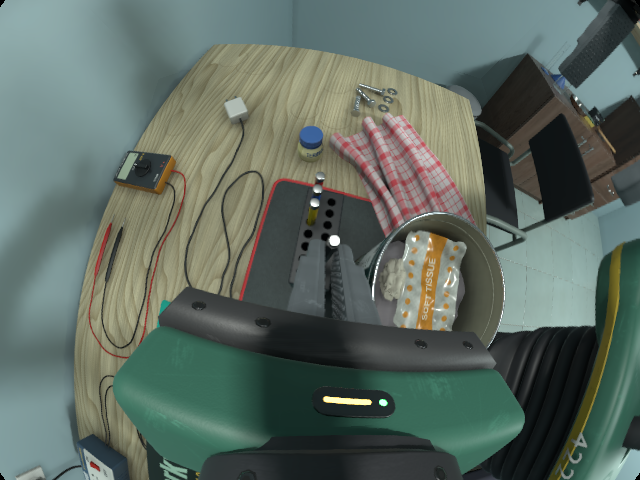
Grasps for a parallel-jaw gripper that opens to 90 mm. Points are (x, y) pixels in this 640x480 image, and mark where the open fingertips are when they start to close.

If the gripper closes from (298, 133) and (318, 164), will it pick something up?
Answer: Yes

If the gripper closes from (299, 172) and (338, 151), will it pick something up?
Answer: No

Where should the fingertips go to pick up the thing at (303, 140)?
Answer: [[291, 146], [329, 149]]

